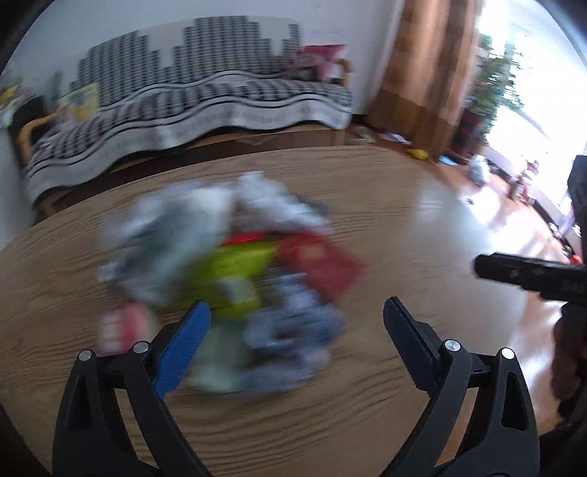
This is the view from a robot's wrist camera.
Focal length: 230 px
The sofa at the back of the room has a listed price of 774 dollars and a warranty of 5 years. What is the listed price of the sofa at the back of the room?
774 dollars
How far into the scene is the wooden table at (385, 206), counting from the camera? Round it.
14 inches
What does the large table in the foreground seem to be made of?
The table seems to be made of wood.
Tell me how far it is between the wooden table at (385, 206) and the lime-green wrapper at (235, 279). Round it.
11 inches
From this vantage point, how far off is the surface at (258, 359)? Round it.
6 inches
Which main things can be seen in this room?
A table, a pile of wrappers, a sofa with a blanket, a cushion, a curtain, a plant and black grippers
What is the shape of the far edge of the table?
Curved, with rounded corners
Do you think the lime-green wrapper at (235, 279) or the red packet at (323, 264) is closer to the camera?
the lime-green wrapper
